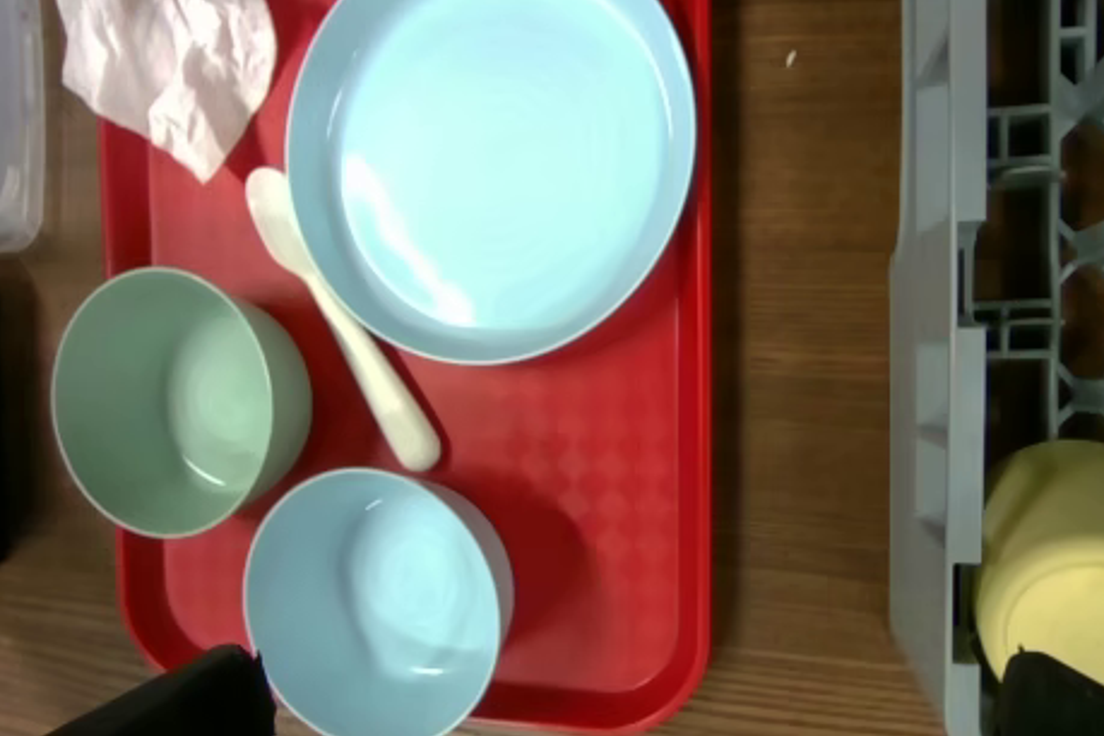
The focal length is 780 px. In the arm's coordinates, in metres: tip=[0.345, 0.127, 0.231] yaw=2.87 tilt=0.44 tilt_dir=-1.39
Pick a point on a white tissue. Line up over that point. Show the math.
White tissue: pixel (171, 34)
Where the gripper would land: (746, 467)
Offset right in the image ~ -0.260 m
Offset up in the image ~ 0.193 m
Image right, in the arm's axes = (cos(yaw), sin(yaw)) = (cos(2.87), sin(2.87)) = (-0.963, 0.268)
Image up, in the arm's axes = (-sin(yaw), cos(yaw)) = (-0.268, -0.963)
Move = offset right * image right + offset up * image up = -0.260 * (-0.963, 0.268) + 0.193 * (-0.268, -0.963) = (0.199, -0.256) m
New position = tip + move = (0.345, 0.127) + (0.199, -0.256) = (0.544, -0.129) m
Distance to move = sqrt(0.199**2 + (-0.256)**2) = 0.324 m
Lined up to begin with (within 0.02 m)? 0.324 >= 0.02, so no
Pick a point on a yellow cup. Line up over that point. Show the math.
Yellow cup: pixel (1097, 595)
Where the gripper would land: (746, 467)
Offset right in the image ~ 0.098 m
Offset up in the image ~ -0.019 m
Image right, in the arm's axes = (cos(yaw), sin(yaw)) = (cos(2.87), sin(2.87)) = (-0.963, 0.268)
Image up, in the arm's axes = (-sin(yaw), cos(yaw)) = (-0.268, -0.963)
Move = offset right * image right + offset up * image up = 0.098 * (-0.963, 0.268) + (-0.019) * (-0.268, -0.963) = (-0.089, 0.045) m
New position = tip + move = (0.345, 0.127) + (-0.089, 0.045) = (0.256, 0.172) m
Distance to move = sqrt((-0.089)**2 + 0.045**2) = 0.100 m
Lined up to begin with (within 0.02 m)? 0.100 >= 0.02, so no
